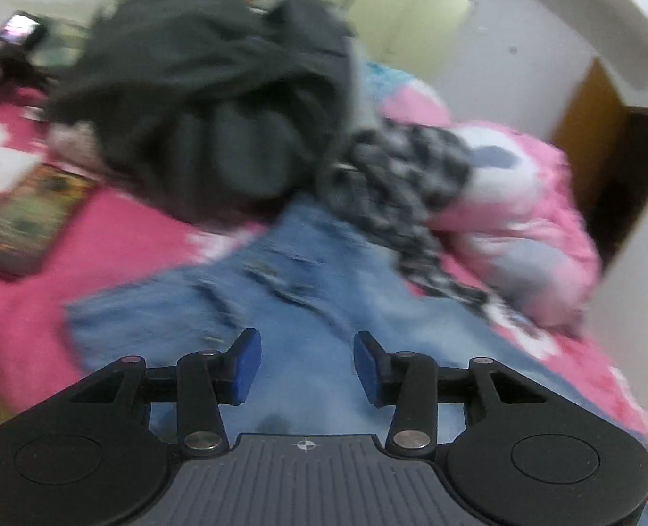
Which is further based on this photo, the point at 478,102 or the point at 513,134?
the point at 478,102

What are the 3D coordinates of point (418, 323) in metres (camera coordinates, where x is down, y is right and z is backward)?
(0.066, 0.103, -0.373)

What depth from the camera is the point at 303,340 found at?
0.253 metres

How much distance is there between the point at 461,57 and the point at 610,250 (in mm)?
1760

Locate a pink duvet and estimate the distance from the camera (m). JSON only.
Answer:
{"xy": [523, 209], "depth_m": 0.669}

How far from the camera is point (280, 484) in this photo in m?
0.050

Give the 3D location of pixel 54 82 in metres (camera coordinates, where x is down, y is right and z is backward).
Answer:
(-0.262, -0.389, -0.350)

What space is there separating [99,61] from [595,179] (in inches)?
124.51

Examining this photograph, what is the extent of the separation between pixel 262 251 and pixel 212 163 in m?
0.098

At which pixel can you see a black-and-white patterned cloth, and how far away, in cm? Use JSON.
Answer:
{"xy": [405, 181], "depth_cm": 49.8}

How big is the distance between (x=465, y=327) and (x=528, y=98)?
259.8 centimetres

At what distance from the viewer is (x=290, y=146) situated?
0.355m

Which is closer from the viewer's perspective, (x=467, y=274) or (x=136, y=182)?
(x=136, y=182)

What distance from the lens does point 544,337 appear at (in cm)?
61.9

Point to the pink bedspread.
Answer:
[0, 304]

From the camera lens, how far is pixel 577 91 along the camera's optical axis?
181.1 cm

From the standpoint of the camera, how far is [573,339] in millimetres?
707

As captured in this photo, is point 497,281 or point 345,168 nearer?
point 345,168

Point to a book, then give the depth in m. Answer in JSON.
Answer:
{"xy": [23, 224], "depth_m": 0.201}

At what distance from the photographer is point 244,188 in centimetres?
32.5

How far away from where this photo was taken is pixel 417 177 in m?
0.521
